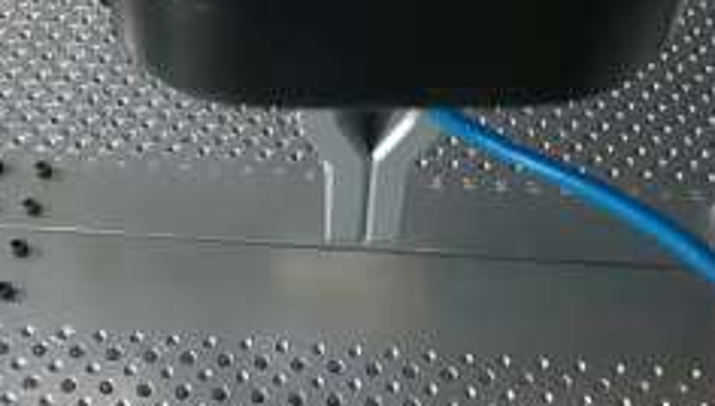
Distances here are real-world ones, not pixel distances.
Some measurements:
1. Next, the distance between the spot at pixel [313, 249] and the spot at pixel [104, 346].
13.1 centimeters.
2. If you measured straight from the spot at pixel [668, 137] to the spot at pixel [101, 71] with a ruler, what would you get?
38.0 centimeters.
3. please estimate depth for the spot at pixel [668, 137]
61.6 centimeters.
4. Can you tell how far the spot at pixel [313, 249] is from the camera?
54.0 centimeters.
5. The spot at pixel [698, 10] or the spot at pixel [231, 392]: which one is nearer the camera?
The spot at pixel [231, 392].
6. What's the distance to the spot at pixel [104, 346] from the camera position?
49.1 centimeters.
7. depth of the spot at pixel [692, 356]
51.5 centimeters.
